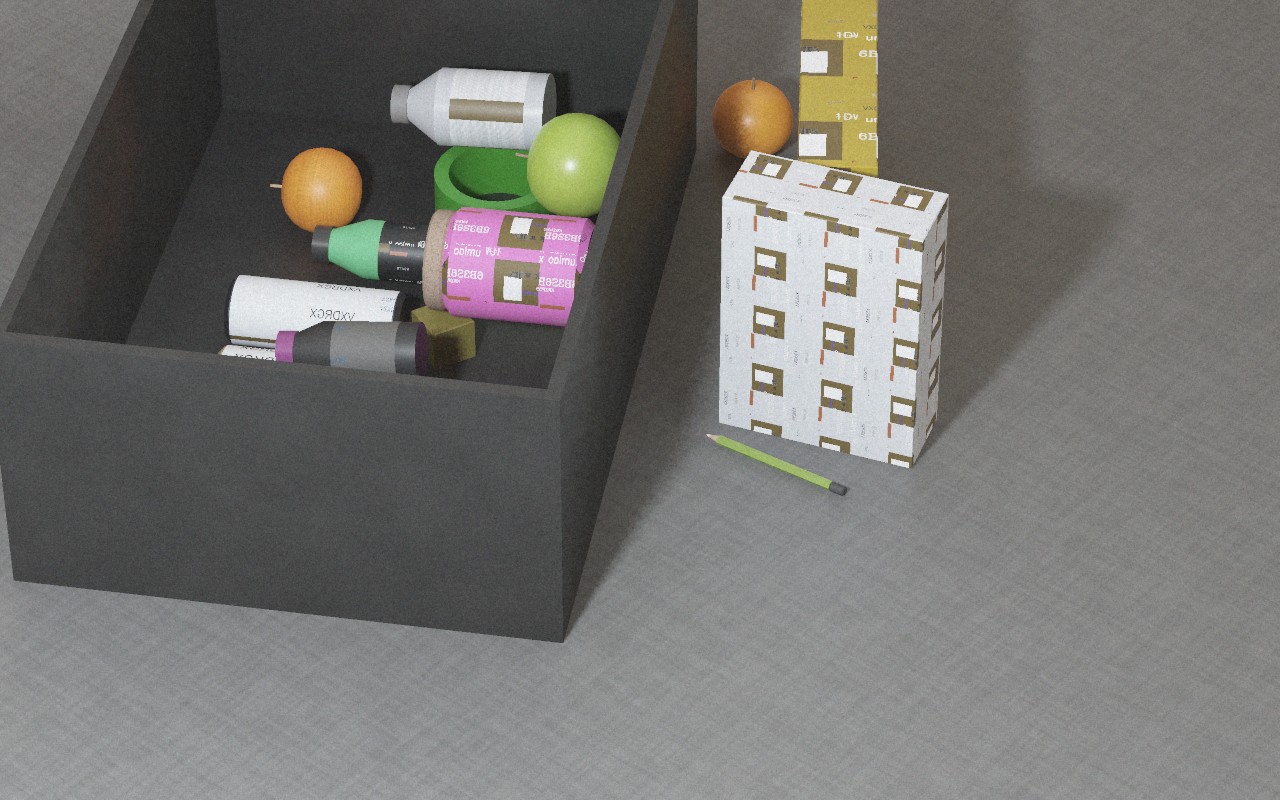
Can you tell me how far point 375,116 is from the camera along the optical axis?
11.972ft

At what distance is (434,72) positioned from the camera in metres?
3.61

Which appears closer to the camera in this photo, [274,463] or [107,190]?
[274,463]

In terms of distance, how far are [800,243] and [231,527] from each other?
455mm

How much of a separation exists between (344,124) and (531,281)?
1.244ft

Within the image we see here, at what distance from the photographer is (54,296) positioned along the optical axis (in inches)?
126.33

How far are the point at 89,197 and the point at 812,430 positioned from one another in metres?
0.56

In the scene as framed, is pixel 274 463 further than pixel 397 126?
No

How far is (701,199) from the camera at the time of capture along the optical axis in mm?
3578

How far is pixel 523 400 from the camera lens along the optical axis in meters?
3.04

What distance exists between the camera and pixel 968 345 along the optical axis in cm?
343.3

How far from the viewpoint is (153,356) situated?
3.07m

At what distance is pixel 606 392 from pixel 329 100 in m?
0.51

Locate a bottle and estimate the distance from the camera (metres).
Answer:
(478,107), 3.502 metres

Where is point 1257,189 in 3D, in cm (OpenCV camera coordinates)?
(49.3, -16.8, 358.9)

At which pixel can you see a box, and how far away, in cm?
(831, 307), 325.3 cm

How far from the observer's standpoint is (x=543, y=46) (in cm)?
357.8

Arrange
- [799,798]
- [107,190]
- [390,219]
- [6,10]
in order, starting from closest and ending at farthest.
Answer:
[799,798], [107,190], [390,219], [6,10]

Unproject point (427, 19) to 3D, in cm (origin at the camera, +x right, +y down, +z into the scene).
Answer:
(-16.9, -30.3, 358.0)
